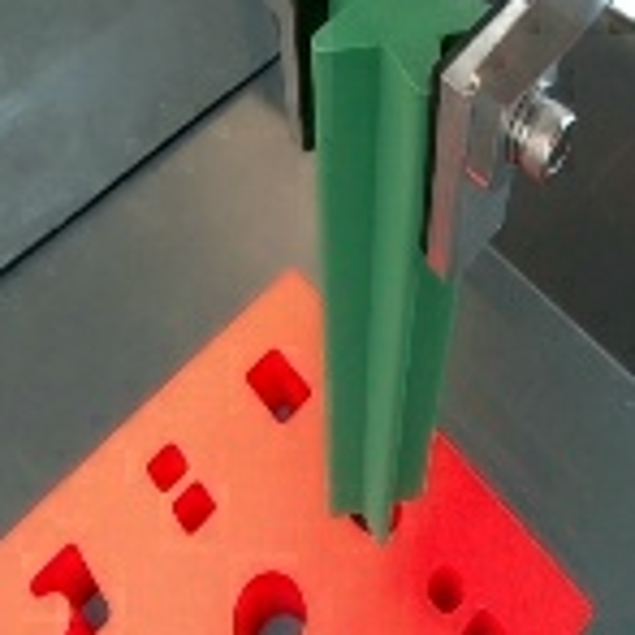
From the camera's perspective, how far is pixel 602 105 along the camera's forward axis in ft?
1.193

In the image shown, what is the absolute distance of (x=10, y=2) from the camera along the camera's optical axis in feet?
1.617

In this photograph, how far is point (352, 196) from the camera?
14.4 cm

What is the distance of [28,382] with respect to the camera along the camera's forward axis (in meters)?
0.467

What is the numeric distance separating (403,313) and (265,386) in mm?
265

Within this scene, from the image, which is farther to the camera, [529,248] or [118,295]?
[118,295]

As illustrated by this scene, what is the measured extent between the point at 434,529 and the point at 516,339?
14.7 cm

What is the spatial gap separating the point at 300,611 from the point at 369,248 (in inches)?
9.34

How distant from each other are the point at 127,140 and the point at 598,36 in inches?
14.25

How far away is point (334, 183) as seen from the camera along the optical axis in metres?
0.142

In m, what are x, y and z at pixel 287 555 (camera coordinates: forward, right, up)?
(0.345, -0.015, -0.091)

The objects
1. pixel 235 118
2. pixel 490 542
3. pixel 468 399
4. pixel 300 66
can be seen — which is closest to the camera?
pixel 300 66

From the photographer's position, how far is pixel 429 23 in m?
0.129

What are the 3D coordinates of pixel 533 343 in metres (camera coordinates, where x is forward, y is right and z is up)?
(0.448, 0.146, -0.013)

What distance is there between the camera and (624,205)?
380 mm

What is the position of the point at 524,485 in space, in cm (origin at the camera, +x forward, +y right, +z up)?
(40.4, 12.6, -7.7)

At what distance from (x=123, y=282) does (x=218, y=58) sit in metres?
0.177

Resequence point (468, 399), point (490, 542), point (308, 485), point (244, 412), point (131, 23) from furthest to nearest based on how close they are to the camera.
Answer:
point (131, 23)
point (468, 399)
point (244, 412)
point (308, 485)
point (490, 542)

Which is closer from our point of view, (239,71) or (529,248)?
(529,248)

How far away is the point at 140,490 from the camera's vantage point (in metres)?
0.369

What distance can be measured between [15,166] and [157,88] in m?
0.119

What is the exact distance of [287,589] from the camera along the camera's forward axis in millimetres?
349

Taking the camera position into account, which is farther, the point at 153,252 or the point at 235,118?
the point at 235,118
